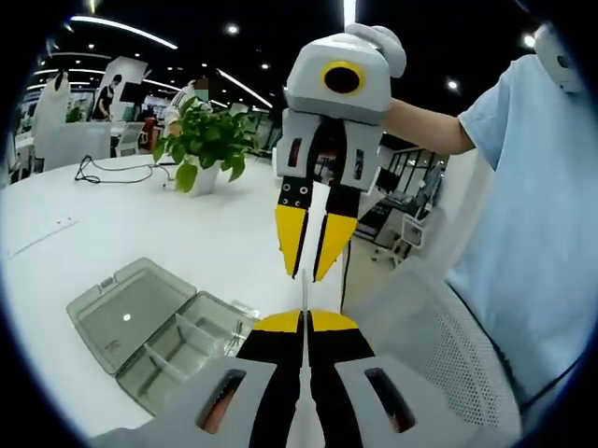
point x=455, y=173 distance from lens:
2046 mm
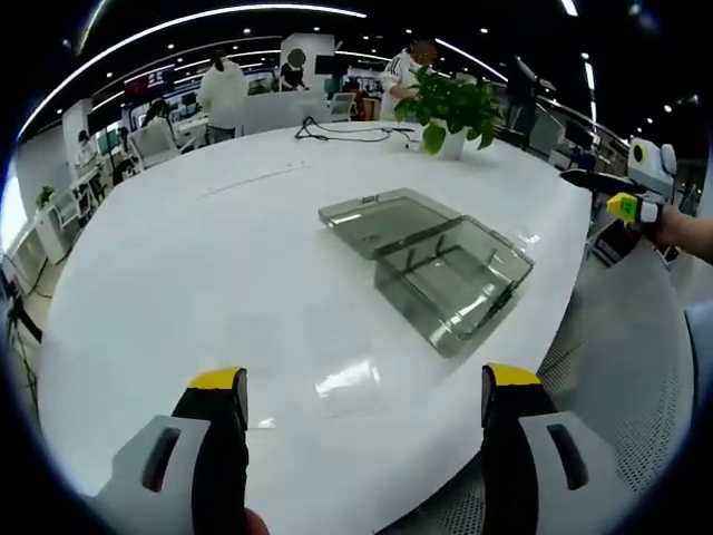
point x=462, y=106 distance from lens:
501 mm
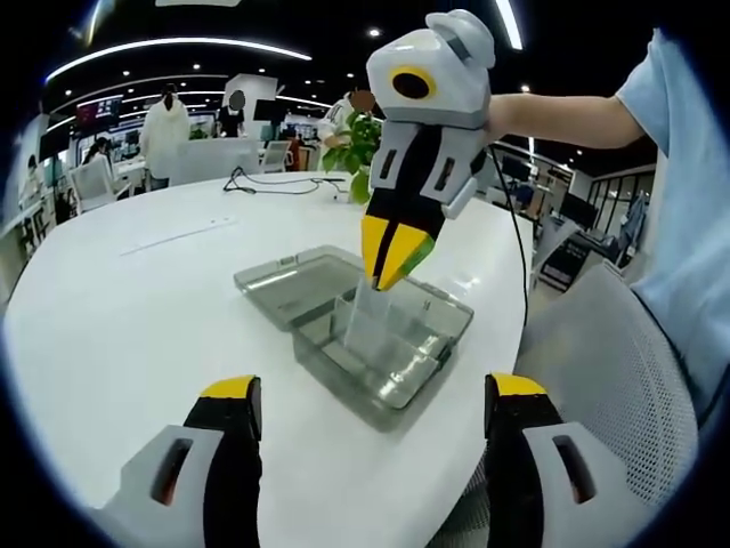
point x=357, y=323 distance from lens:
212 mm
